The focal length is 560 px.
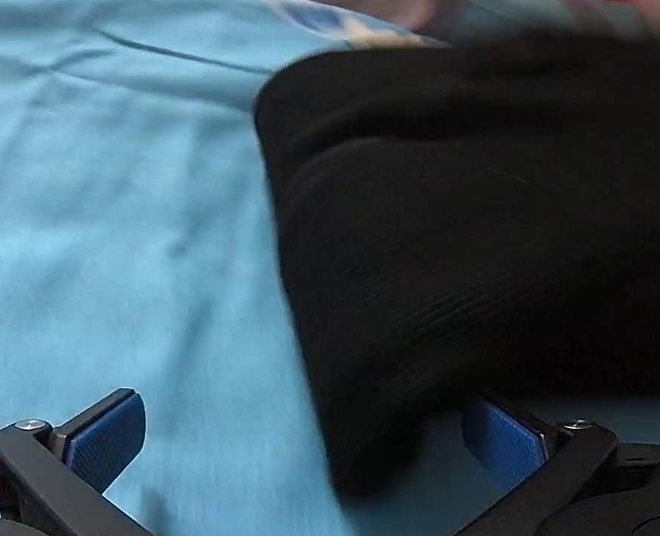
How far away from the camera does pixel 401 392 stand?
137mm

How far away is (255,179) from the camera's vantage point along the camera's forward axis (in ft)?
0.799

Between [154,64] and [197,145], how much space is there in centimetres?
6.1

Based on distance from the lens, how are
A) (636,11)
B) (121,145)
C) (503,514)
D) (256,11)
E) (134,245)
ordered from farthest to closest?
(636,11) > (256,11) > (121,145) > (134,245) > (503,514)

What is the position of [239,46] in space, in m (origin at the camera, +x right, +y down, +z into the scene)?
(-0.050, -0.125, 0.295)

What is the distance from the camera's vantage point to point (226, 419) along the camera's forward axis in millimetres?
170

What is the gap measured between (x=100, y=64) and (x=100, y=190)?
3.38 inches

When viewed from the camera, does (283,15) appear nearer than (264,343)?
No

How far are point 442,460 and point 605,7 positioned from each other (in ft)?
4.141

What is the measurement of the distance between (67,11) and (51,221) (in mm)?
147

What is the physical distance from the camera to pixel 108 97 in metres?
0.242

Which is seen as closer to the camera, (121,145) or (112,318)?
(112,318)

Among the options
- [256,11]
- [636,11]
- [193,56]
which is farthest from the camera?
[636,11]

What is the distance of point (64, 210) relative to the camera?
198mm

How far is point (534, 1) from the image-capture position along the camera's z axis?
0.820 meters

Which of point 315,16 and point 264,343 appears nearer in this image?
point 264,343

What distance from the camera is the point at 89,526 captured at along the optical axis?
67 millimetres

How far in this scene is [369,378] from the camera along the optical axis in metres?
0.141

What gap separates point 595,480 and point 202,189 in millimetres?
190

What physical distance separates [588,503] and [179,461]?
0.396ft

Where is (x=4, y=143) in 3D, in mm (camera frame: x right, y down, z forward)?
(-138, -53, 205)

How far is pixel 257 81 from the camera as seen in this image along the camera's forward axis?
0.278 metres

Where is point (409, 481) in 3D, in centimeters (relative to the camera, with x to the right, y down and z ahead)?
(2.7, 7.0, 17.4)
